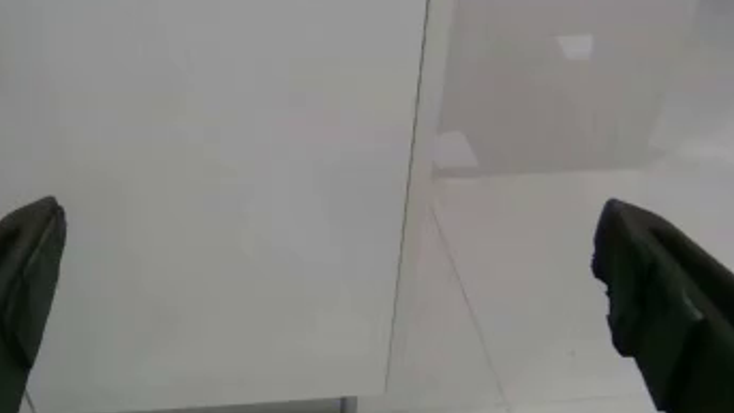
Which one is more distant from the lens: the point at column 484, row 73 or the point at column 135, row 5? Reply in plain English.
That's the point at column 484, row 73.

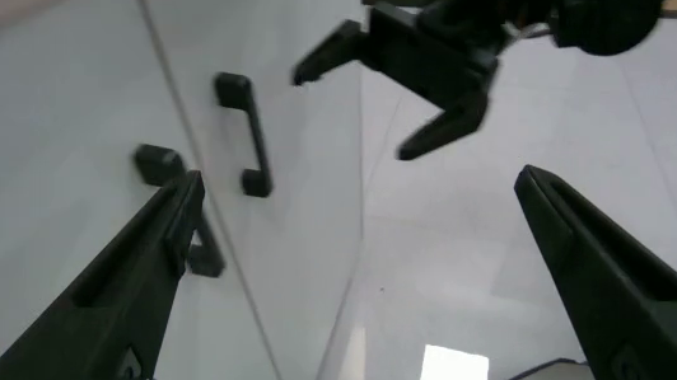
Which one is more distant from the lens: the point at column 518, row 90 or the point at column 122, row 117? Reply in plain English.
That's the point at column 518, row 90.

